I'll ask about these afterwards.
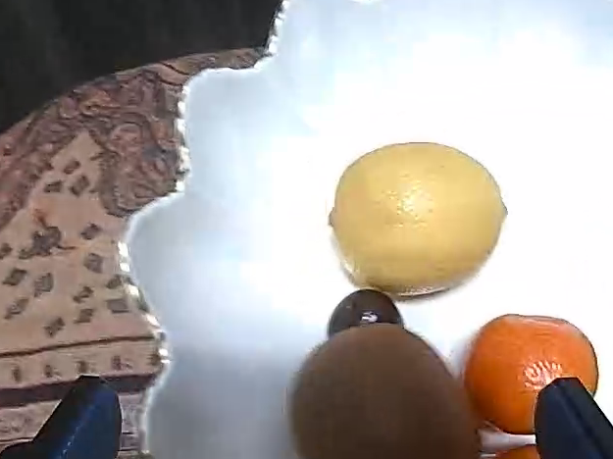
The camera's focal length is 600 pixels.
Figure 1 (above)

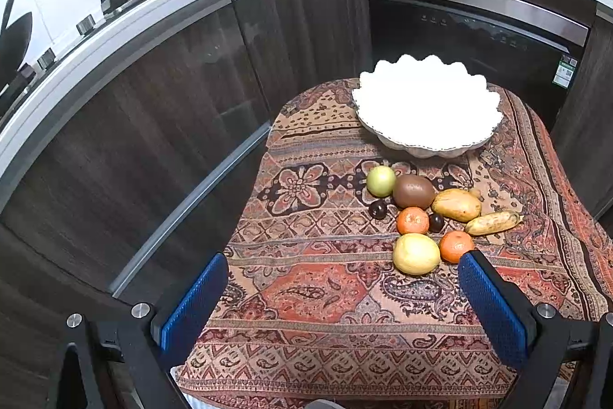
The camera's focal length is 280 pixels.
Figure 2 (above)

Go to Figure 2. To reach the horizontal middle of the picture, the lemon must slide left.
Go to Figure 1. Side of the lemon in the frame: right.
